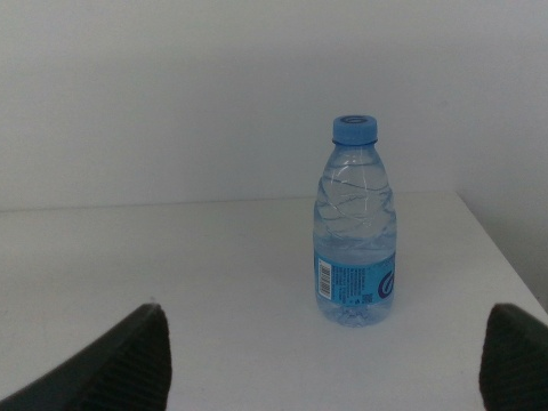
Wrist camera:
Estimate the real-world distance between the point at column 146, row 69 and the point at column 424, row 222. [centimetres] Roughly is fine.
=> Roughly 36 centimetres.
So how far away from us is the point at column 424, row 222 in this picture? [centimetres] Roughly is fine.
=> Roughly 58 centimetres.
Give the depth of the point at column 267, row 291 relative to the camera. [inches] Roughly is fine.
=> Roughly 19 inches.
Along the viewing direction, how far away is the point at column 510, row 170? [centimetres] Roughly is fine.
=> Roughly 63 centimetres.
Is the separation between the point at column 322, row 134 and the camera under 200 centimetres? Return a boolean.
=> True
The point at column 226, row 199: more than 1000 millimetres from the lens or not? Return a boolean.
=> False
